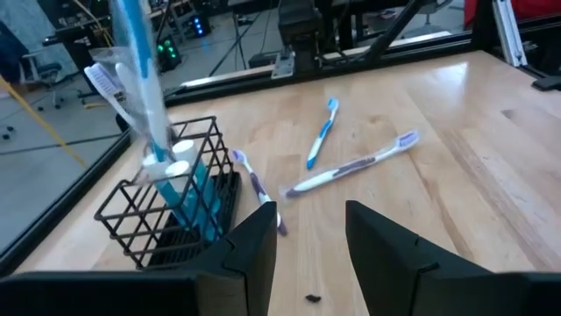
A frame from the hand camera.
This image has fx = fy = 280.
gripper lateral delta to the blue toothbrush located at (334, 102) (meters; positive means right)	0.08
left or right from the fingertips to the white cap located at (184, 149)	left
remaining stroke from fingertips to the white cap located at (184, 149) (meters)	0.17
TCP to the blue toothbrush located at (334, 102) along tool axis (meters)	0.41
